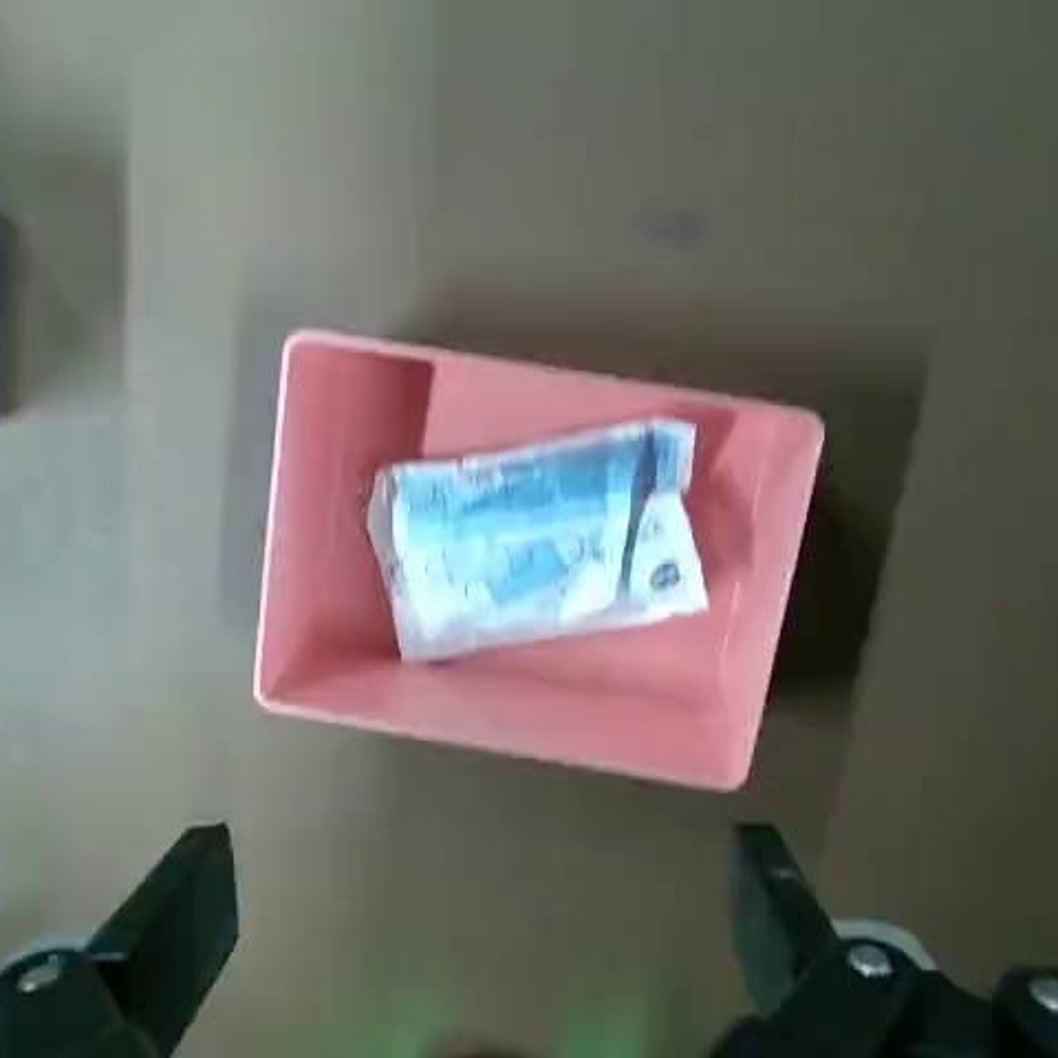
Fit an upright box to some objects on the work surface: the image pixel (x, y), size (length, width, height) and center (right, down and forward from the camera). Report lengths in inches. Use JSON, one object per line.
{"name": "pink plastic bin", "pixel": [673, 702], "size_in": [12.7, 9.5, 3.7], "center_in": [0.1, 0.7, 22.4]}

